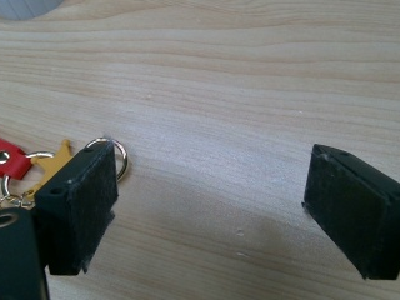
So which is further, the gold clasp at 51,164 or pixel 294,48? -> Pixel 294,48.
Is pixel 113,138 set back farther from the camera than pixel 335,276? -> Yep.
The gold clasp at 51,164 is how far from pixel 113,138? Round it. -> About 3 centimeters.
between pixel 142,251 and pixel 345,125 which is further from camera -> Pixel 345,125.
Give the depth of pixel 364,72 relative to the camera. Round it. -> About 16 centimeters.
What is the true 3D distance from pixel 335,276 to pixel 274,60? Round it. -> About 12 centimeters.
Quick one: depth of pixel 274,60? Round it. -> About 16 centimeters.
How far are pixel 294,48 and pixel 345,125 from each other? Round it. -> About 6 centimeters.
